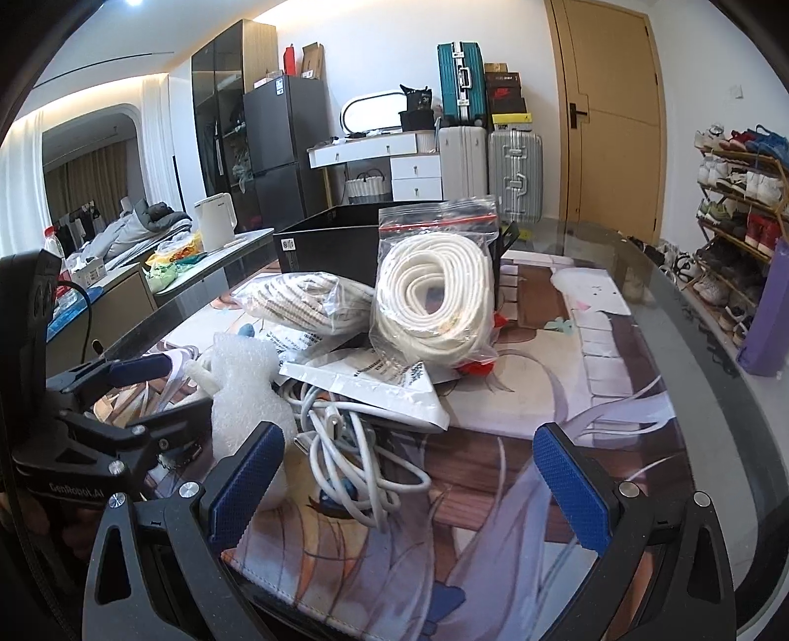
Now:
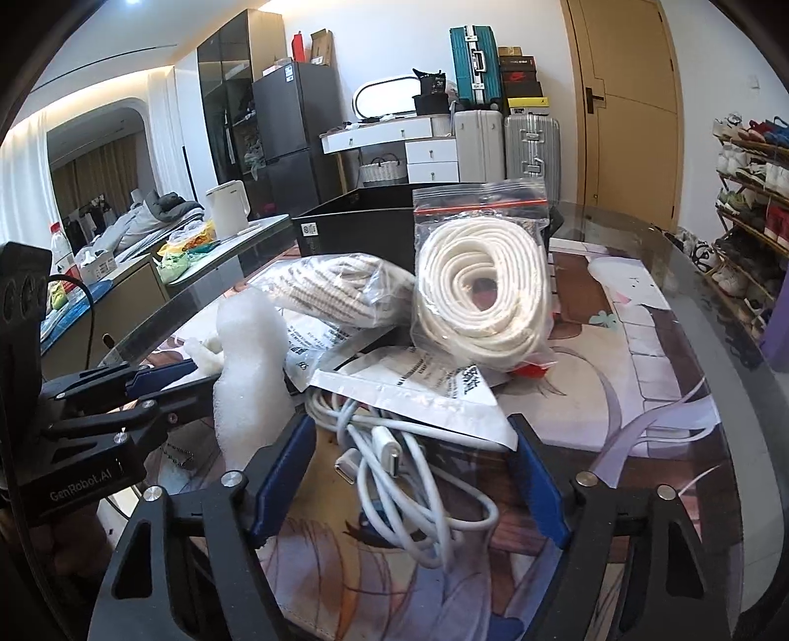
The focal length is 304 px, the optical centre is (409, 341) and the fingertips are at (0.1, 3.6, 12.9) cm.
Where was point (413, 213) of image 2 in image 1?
[378, 230]
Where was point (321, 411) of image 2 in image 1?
[290, 402]
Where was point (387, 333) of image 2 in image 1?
[353, 338]
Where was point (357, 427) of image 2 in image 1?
[316, 412]
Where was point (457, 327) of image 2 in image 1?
[407, 328]
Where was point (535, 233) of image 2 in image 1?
[483, 246]
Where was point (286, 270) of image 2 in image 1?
[263, 285]
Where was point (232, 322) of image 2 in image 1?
[221, 336]
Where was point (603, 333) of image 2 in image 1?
[557, 337]
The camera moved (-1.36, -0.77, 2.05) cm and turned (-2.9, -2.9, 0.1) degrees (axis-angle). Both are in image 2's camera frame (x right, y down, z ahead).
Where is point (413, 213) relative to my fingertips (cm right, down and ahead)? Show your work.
Match in image 1: (378, 230)
Lens distortion: too large to triangulate
Depth by eye: about 17.0 cm
Right of the camera: about 0.2 cm
Down from the camera: about -7.7 cm
Offset = (right, down, depth) - fingertips = (0.2, -7.7, 17.0) - (0.1, 3.6, 12.9) = (0.1, -11.3, 4.1) cm
Between the fingers? no
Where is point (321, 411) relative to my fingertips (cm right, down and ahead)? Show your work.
Match in image 1: (290, 402)
Lens distortion: small
Corrected for the turn = (290, 402) rotated by (2.9, 2.9, -0.1) degrees = (308, 385)
Disparity in y = 385 - 411 = -26 px
Pixels from centre = 385 - 341 = 44 px
Depth = (focal length * move down - pixels from centre * move ahead) / disparity = (304 * (-0.77) - 44 * 2.05) / (-26) = (-234.08 - 90.2) / (-26) = -324.28 / (-26) = 12.5 cm
Right of the camera: about -3.8 cm
Down from the camera: about 3.0 cm
Offset = (right, down, depth) - fingertips = (-3.8, 3.0, 12.5) - (0.1, 3.6, 12.9) = (-3.9, -0.6, -0.4) cm
Between the fingers? maybe
